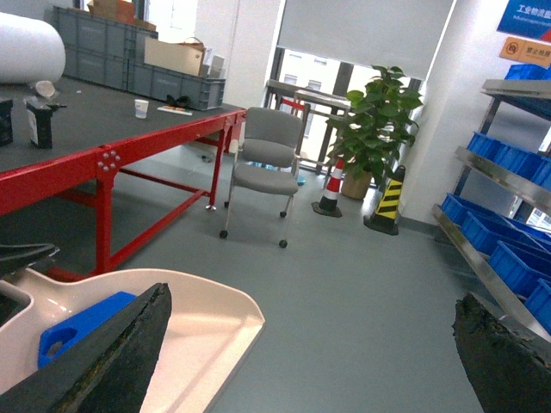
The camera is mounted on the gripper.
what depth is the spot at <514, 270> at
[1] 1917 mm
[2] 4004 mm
1
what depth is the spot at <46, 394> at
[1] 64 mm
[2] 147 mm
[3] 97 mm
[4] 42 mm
1
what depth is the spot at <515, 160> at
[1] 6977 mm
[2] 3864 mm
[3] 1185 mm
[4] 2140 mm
4
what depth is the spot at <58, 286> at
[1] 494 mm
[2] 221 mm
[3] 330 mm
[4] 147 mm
3
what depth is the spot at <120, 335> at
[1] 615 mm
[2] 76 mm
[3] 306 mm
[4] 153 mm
2
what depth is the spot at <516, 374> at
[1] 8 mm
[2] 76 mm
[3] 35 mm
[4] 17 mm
2
